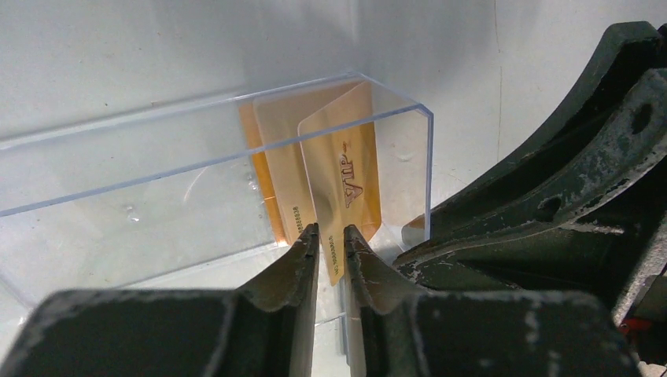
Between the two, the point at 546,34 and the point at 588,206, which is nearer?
the point at 588,206

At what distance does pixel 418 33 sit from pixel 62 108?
0.527 ft

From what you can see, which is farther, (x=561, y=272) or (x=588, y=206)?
(x=561, y=272)

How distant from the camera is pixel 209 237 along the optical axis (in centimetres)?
18.8

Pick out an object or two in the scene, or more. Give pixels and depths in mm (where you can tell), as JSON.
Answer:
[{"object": "clear case", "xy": [157, 181]}, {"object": "credit cards", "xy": [342, 181], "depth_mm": 147}]

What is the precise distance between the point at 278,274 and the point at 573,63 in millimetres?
217

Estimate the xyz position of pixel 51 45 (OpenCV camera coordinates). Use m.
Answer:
(-0.107, -0.054, 0.126)

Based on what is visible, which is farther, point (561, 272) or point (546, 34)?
point (546, 34)

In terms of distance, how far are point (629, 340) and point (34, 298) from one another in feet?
0.863

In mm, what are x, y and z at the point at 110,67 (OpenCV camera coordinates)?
(-90, -49, 134)

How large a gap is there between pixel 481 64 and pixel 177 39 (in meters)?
0.152

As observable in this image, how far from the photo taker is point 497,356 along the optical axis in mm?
30

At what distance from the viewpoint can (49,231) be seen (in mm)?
160

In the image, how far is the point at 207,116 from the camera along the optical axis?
6.10 inches

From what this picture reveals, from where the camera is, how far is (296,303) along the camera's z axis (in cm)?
6.6

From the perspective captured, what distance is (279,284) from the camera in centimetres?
8.2

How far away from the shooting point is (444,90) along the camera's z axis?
0.186m

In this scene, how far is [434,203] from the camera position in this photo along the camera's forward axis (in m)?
0.228
